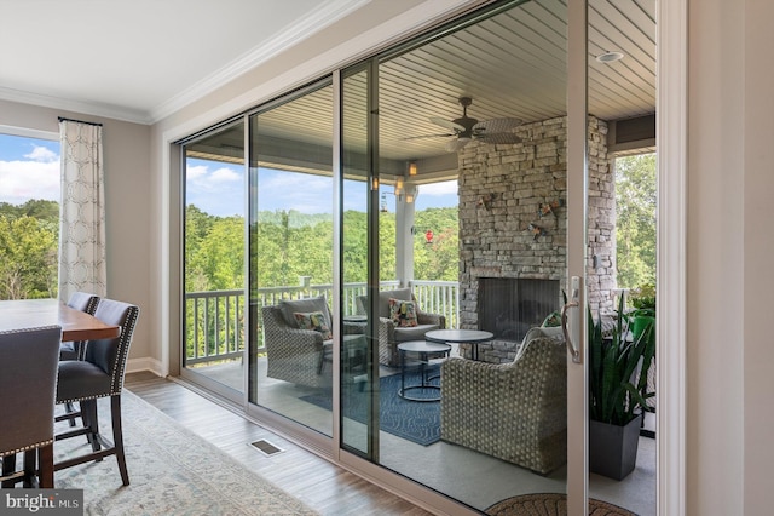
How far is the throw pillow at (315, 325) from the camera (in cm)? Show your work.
Edges: (293, 315), (331, 331)
Physical size ≈ 28.4 cm
Apparent size = √((331 - 293)² + (331 - 315)²) = 41 px
Focal length ≈ 480 px
Depth = focal length × physical size / apparent size = 480 × 28.4 / 41 = 332.5 cm
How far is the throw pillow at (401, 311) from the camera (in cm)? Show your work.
Edges: (403, 300), (403, 327)
Physical size ≈ 15.0 cm
Apparent size = 327 - 300 = 27 px
Depth = focal length × physical size / apparent size = 480 × 15.0 / 27 = 266.7 cm
